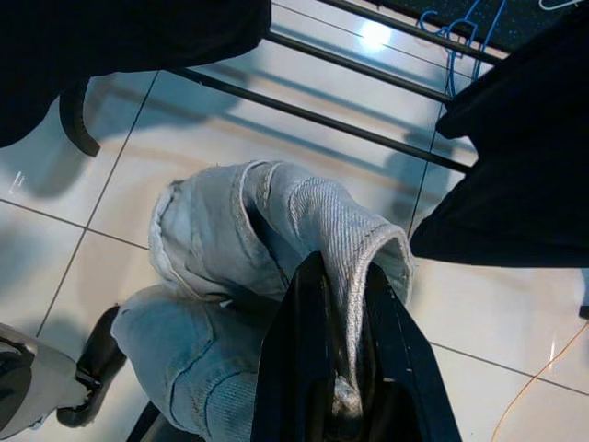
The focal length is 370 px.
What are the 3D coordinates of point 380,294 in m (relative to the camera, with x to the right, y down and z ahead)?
(0.018, 0.016, 0.078)

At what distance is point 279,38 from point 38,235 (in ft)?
1.834

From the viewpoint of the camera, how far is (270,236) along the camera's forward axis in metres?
0.136

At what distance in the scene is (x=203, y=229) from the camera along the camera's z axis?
0.164 metres

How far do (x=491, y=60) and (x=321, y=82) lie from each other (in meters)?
0.326

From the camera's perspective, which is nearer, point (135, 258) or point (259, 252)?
point (259, 252)

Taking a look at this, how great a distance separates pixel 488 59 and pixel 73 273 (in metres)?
0.842

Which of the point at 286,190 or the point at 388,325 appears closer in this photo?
the point at 388,325

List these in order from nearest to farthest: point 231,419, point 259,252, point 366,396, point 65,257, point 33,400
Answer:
point 366,396 < point 231,419 < point 259,252 < point 33,400 < point 65,257

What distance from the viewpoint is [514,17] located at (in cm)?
77.0

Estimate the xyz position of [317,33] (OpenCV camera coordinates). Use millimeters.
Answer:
(47, -399, 789)

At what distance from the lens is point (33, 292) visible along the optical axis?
648 mm

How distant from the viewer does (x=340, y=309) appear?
0.252 feet

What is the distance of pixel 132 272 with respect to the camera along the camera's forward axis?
26.07 inches

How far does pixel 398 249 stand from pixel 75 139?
68.7 centimetres

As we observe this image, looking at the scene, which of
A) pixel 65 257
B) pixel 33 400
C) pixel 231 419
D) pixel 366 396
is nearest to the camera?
pixel 366 396

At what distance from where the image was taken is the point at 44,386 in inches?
15.42

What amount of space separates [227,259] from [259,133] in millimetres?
628

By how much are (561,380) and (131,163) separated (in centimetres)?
98.0

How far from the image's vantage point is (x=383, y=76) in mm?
642

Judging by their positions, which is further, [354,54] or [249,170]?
[354,54]

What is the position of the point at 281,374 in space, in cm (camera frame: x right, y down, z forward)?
(-0.3, 2.8, 6.6)

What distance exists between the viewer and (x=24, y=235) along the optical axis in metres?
0.664
